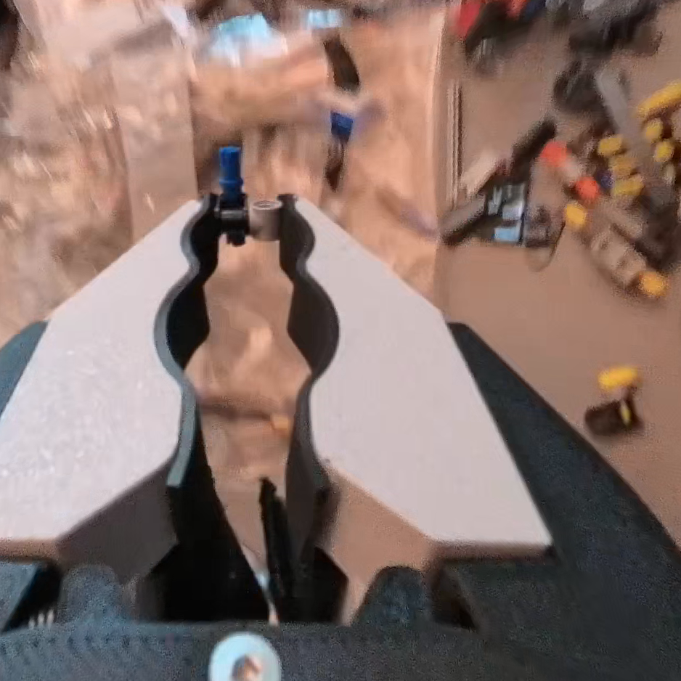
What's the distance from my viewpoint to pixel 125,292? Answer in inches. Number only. 3.8
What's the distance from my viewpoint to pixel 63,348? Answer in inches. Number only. 3.3
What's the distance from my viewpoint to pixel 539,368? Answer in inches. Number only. 8.8
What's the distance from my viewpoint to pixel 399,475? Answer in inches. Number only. 2.9
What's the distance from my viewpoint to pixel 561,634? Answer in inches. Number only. 2.5
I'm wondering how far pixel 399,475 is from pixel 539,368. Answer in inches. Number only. 6.4
